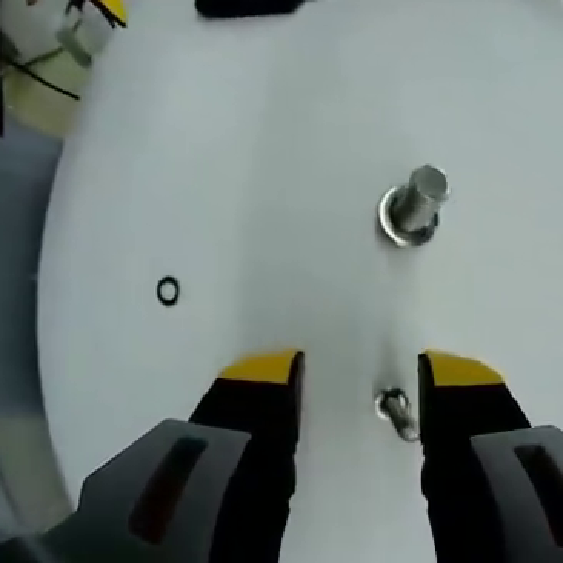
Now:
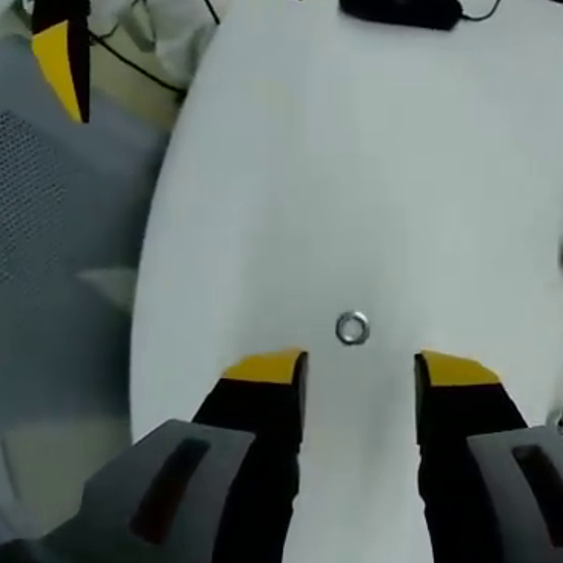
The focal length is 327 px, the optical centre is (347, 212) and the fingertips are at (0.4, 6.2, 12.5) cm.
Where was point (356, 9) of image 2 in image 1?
[208, 8]
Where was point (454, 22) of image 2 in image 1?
[299, 3]
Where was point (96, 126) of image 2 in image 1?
[7, 141]
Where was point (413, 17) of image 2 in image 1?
[260, 6]
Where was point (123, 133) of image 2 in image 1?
[27, 144]
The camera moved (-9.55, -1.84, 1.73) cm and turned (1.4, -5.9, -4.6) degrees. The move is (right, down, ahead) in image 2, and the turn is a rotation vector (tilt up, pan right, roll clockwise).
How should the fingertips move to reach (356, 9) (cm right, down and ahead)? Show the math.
Match in image 1: (208, 8)
Lens distortion: too large to triangulate
Estimated depth ≈ 24.4 cm
Right of the camera ≈ 0.8 cm
Down from the camera ≈ -17.5 cm
Offset = (right, down, depth) - fingertips = (0.8, -17.5, 24.4) - (0.4, 6.2, 12.5) = (0.4, -23.7, 11.9) cm
Is that point where the fingertips would close? no
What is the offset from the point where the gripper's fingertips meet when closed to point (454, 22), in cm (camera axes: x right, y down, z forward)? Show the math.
Match in image 1: (299, 3)
Lens distortion: too large to triangulate
Estimated depth ≈ 23.9 cm
Right of the camera ≈ 9.4 cm
Down from the camera ≈ -16.6 cm
Offset = (right, down, depth) - fingertips = (9.4, -16.6, 23.9) - (0.4, 6.2, 12.5) = (9.0, -22.8, 11.4) cm
Is that point where the fingertips would close? no
